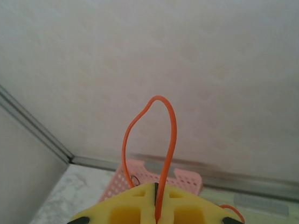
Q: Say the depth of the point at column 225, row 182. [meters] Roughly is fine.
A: about 0.47 m
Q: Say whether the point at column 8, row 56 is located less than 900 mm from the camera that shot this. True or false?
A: true
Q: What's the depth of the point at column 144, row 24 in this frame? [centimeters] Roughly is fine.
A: about 26 cm
